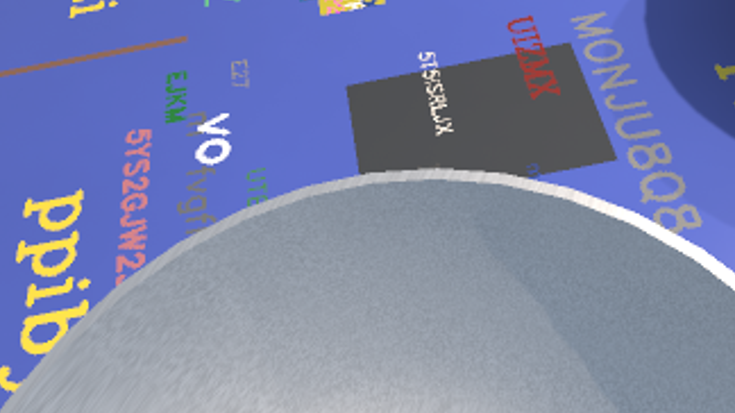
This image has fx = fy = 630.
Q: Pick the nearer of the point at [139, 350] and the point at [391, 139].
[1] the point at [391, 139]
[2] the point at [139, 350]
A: 2
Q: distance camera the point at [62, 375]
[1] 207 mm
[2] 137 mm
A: 2
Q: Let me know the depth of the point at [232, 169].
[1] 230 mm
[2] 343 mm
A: 1
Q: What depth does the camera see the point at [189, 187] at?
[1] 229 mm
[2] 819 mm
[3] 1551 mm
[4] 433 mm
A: 1
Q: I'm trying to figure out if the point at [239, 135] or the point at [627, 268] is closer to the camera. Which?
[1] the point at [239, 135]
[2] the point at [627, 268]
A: 2
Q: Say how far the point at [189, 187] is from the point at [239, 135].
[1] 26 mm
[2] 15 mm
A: 1
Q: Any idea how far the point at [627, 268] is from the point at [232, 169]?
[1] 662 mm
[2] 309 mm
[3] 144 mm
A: 3
